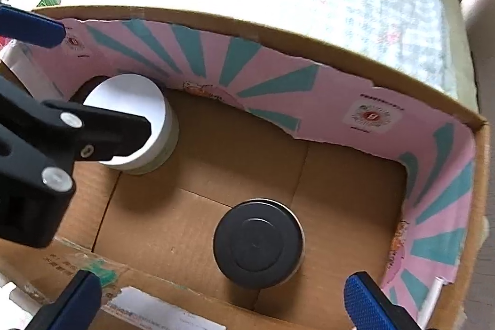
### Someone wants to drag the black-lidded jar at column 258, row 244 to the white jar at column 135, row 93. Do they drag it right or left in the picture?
left

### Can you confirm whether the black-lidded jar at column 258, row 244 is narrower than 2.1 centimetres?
No.

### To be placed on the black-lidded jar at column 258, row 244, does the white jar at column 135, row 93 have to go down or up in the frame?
down

